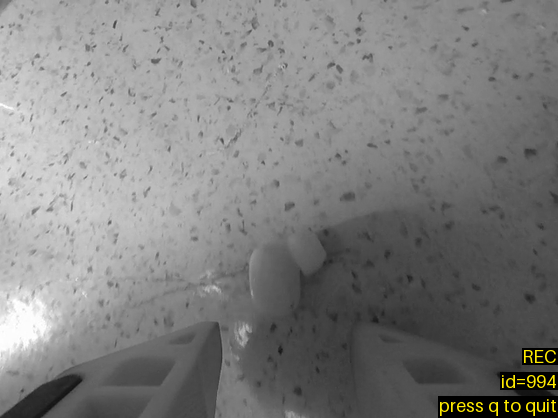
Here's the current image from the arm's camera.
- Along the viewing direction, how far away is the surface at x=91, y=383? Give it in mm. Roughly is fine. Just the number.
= 61
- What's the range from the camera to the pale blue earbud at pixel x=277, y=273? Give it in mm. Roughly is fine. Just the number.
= 96
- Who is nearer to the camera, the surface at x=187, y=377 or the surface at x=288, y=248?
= surface at x=187, y=377
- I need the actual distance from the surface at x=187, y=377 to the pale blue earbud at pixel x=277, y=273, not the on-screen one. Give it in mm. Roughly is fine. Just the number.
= 38
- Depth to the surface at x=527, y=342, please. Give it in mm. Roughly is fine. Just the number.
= 86
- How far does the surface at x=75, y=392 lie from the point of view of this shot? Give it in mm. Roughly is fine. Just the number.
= 59
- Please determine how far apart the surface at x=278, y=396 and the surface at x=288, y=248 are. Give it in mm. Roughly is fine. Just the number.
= 47
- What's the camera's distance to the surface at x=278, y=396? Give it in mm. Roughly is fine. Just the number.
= 105
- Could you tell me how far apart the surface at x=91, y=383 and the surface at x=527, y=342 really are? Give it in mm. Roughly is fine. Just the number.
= 101
